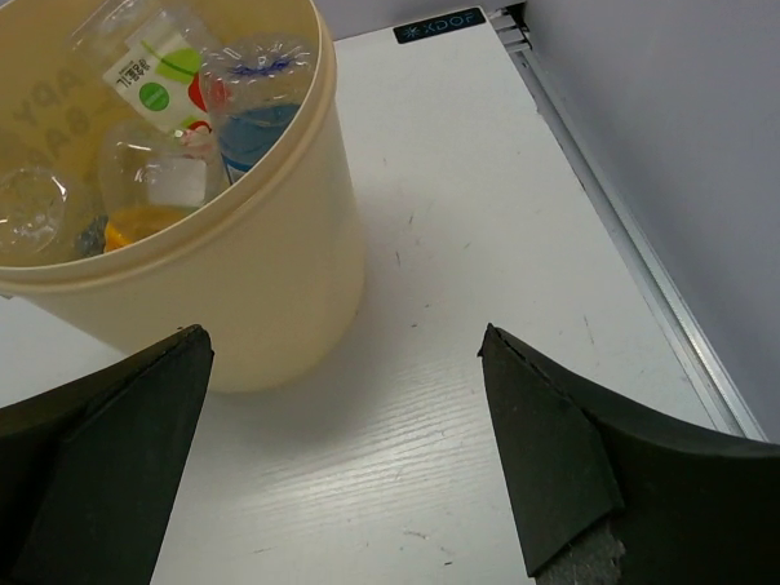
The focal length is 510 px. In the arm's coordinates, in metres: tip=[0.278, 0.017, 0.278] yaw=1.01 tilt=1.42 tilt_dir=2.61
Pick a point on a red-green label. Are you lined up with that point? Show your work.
Red-green label: pixel (149, 76)
Spot straight below the gripper: (413, 482)
Offset right in the image ≈ -0.128 m
Offset up in the image ≈ 0.187 m
Image right, in the arm's axes = (cos(yaw), sin(yaw)) = (cos(1.01), sin(1.01)) = (0.532, 0.847)
Image up, in the arm's axes = (-sin(yaw), cos(yaw)) = (-0.847, 0.532)
Move = offset right × image right + offset up × image up = -0.128 × (0.532, 0.847) + 0.187 × (-0.847, 0.532) = (-0.226, -0.009) m
New position = tip + move = (0.278, 0.017) + (-0.226, -0.009) = (0.052, 0.008) m
Distance to move = √((-0.226)² + (-0.009)²) = 0.226 m
Lined up (within 0.02 m)? 0.226 ≥ 0.02, so no
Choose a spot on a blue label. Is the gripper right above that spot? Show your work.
Blue label: pixel (260, 123)
Spot straight below the gripper: (413, 482)
Offset right in the image ≈ -0.052 m
Offset up in the image ≈ 0.130 m
Image right, in the arm's axes = (cos(yaw), sin(yaw)) = (cos(1.01), sin(1.01)) = (0.532, 0.847)
Image up, in the arm's axes = (-sin(yaw), cos(yaw)) = (-0.847, 0.532)
Move = offset right × image right + offset up × image up = -0.052 × (0.532, 0.847) + 0.130 × (-0.847, 0.532) = (-0.138, 0.025) m
New position = tip + move = (0.278, 0.017) + (-0.138, 0.025) = (0.140, 0.042) m
Distance to move = √((-0.138)² + 0.025²) = 0.140 m
Lined up (within 0.02 m)? 0.140 ≥ 0.02, so no
